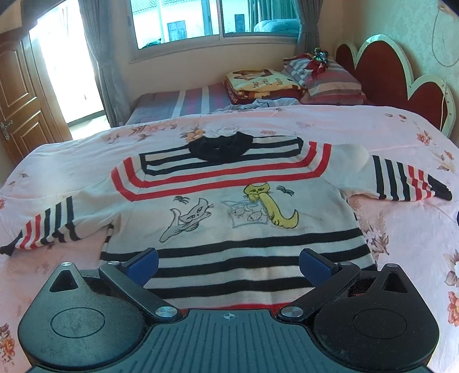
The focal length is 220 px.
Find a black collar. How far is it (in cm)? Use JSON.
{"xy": [225, 149], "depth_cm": 48.2}
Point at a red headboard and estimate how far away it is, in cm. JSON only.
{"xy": [381, 66], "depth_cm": 107.0}
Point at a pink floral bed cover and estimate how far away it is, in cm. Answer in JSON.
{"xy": [394, 241], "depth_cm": 28.8}
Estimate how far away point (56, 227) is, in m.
0.34
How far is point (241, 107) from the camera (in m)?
1.13
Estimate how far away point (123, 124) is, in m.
1.76
